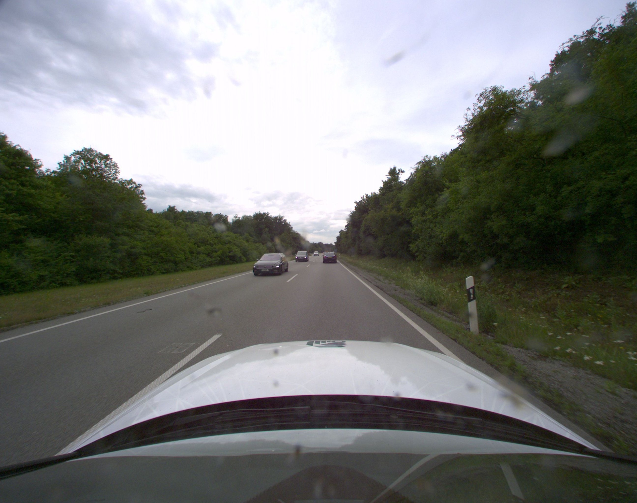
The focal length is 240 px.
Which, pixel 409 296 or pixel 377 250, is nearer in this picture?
pixel 409 296

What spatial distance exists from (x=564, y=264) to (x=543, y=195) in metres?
2.30

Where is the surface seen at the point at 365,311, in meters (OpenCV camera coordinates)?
(1.05, 1.51, 5.96)

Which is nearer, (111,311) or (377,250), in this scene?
(111,311)

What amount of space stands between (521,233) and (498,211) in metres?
1.05

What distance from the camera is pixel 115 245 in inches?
802

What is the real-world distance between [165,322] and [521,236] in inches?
406

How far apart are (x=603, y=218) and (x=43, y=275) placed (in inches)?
1051

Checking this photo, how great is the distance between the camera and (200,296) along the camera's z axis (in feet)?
27.7

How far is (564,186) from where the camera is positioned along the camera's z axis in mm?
7081

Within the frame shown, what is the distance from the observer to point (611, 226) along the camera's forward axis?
5.93 m

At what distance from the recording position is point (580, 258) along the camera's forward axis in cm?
709

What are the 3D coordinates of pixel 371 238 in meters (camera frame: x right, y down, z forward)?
(7.01, -1.64, 34.47)

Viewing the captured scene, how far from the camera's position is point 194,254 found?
102 ft

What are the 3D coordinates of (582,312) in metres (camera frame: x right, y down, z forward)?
(5.94, 1.41, 5.46)

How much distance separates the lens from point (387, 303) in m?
6.76

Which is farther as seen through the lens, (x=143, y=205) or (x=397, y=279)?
(x=143, y=205)

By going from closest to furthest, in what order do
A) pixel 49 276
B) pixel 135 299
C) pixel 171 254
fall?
pixel 135 299 → pixel 49 276 → pixel 171 254

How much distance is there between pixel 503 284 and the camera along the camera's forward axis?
27.3 feet

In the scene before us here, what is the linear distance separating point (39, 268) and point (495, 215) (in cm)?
2514

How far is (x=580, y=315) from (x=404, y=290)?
4.73 metres

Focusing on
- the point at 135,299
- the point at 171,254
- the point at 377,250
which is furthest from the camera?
the point at 377,250

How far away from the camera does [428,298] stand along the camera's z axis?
6.84 meters
